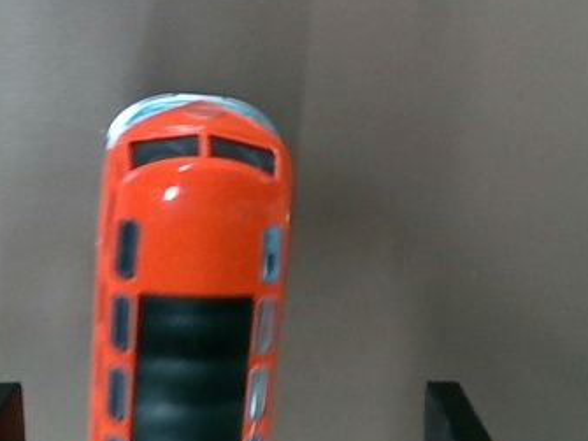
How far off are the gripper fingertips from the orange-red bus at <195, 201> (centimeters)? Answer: 5.0 cm
